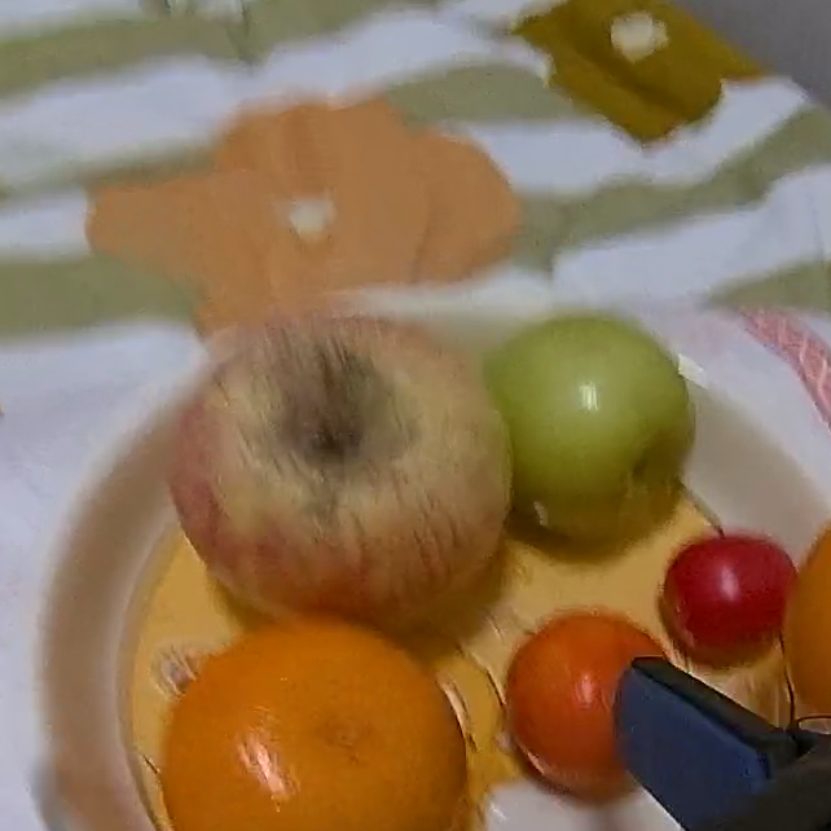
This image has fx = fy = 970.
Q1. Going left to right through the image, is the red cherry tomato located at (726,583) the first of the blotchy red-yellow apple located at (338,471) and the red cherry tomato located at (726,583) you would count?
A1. no

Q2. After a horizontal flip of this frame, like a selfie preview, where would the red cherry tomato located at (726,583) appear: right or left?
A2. left

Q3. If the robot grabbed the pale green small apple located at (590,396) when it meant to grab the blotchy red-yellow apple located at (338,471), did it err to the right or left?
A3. right

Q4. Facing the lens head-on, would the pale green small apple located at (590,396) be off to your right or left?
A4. left

